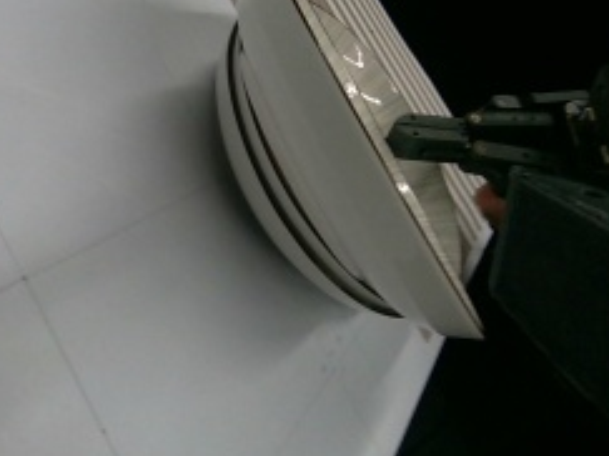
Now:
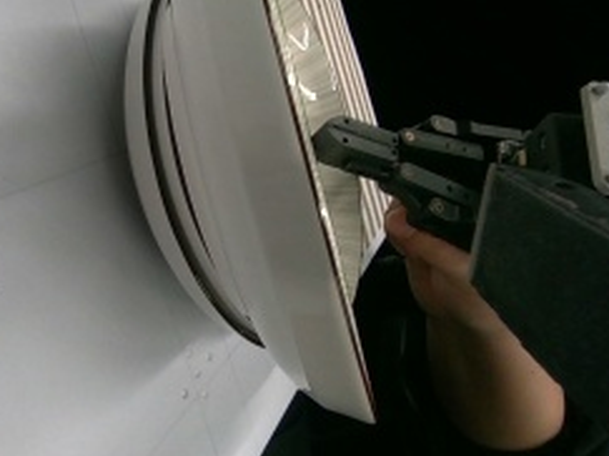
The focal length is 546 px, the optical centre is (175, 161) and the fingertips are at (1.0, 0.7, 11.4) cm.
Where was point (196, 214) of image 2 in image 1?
[306, 213]
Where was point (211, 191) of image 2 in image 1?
[315, 191]
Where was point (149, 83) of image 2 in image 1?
[240, 117]
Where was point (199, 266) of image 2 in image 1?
[316, 255]
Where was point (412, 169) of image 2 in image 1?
[484, 145]
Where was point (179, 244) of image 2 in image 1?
[296, 240]
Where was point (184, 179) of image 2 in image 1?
[287, 185]
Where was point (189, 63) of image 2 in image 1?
[269, 90]
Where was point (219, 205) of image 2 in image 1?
[324, 202]
